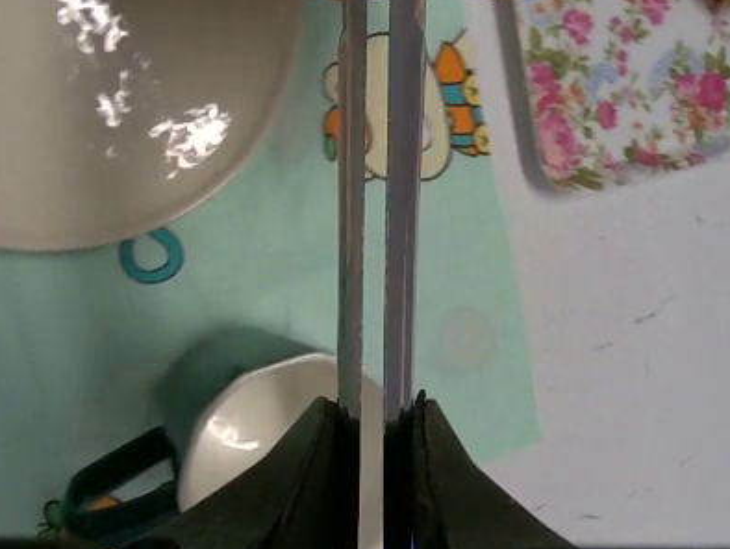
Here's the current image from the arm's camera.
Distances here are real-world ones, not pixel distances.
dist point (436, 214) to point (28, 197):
18.5 centimeters
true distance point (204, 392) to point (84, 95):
13.5 centimeters
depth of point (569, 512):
42.4 centimeters
